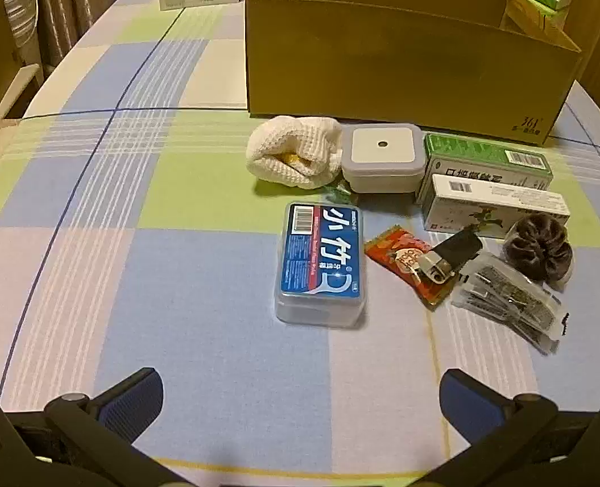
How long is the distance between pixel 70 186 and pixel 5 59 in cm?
114.2

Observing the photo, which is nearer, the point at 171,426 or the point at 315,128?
the point at 171,426

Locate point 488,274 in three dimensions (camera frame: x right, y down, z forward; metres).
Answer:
(0.132, 0.021, 0.278)

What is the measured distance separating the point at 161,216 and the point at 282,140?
0.11 meters

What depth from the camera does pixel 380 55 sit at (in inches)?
14.04

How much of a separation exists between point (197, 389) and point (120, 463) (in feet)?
0.60

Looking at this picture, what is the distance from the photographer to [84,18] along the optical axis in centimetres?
136.6

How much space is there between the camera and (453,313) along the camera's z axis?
11.17 inches

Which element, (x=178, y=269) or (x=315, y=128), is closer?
(x=178, y=269)

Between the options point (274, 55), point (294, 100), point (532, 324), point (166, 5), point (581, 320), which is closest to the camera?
point (532, 324)

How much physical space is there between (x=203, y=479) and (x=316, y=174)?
23.6 cm

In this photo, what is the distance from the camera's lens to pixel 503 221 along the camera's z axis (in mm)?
318

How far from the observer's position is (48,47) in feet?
4.58

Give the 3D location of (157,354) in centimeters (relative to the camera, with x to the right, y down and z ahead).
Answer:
(-9.1, 7.0, 25.2)

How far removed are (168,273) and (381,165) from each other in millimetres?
174

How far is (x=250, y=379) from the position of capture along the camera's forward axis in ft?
0.81

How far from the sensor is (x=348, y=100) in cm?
40.0

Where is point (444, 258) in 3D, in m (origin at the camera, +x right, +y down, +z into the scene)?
(0.100, 0.009, 0.284)

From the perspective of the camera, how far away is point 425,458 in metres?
0.22

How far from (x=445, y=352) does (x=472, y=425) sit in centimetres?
16.5

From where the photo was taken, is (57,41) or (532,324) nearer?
(532,324)

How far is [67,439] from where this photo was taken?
7.1 cm

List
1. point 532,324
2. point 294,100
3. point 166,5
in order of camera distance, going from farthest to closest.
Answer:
point 166,5
point 294,100
point 532,324
